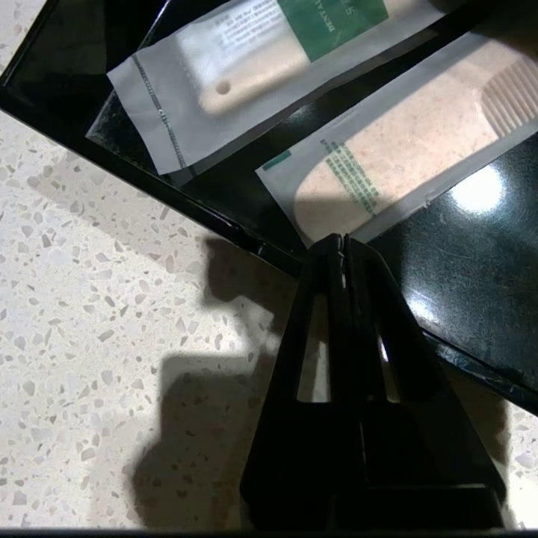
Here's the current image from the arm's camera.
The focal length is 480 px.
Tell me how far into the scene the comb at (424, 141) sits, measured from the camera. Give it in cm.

Maybe 14.2 cm.

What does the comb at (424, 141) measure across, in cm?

That'd be about 3.5 cm.

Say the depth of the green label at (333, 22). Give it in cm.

It's 14.4 cm away.

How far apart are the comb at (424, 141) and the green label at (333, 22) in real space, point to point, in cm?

Looks like 4.5 cm.

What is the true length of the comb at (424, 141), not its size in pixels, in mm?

Somewhere around 88 mm.

